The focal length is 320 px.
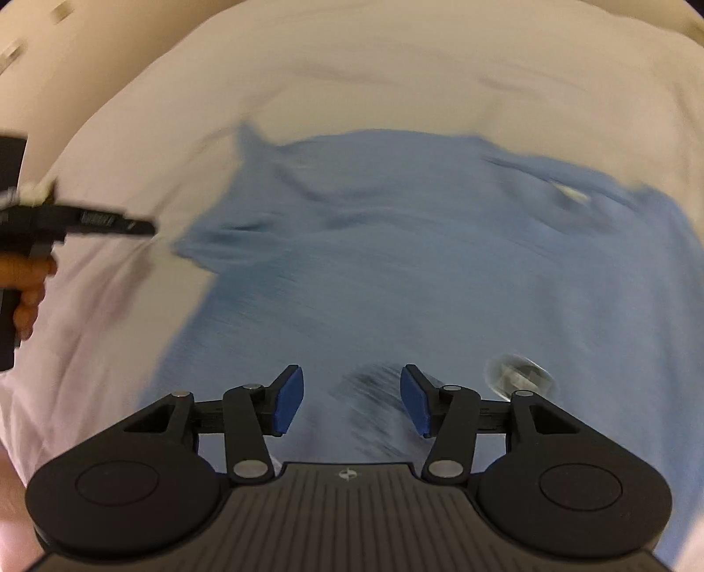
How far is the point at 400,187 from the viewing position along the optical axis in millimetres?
258

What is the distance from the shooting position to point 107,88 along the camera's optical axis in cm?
116.5

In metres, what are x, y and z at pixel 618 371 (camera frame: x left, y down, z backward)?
(-0.187, 0.049, -0.166)

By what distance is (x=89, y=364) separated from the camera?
0.785ft

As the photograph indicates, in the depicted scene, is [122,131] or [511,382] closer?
[511,382]

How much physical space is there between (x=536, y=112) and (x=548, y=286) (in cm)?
21.0

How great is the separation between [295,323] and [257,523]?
183mm

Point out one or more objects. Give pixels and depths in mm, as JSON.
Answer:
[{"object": "blue shirt", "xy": [418, 264], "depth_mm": 230}, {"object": "white bed", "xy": [396, 79], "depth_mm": 325}]

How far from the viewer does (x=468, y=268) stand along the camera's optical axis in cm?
22.2

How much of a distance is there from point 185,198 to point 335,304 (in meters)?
0.21

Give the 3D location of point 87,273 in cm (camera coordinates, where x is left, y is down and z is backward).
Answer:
(31.1, -3.2, -30.4)

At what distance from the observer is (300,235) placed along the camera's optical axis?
0.836ft

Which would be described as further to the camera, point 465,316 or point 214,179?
point 214,179

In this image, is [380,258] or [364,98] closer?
[380,258]

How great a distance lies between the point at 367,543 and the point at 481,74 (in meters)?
0.44

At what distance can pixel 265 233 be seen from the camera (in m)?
0.26

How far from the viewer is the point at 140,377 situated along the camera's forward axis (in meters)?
0.22

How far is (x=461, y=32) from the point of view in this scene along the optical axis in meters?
0.35
